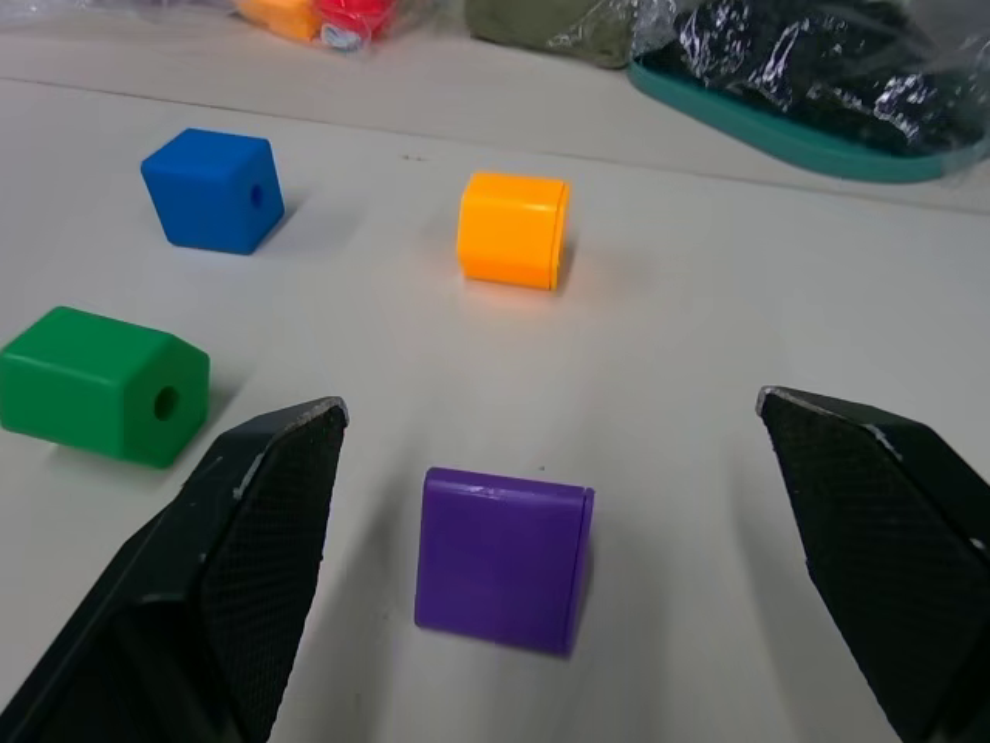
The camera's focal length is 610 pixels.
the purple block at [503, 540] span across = 29 mm
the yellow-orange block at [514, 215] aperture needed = 30 mm
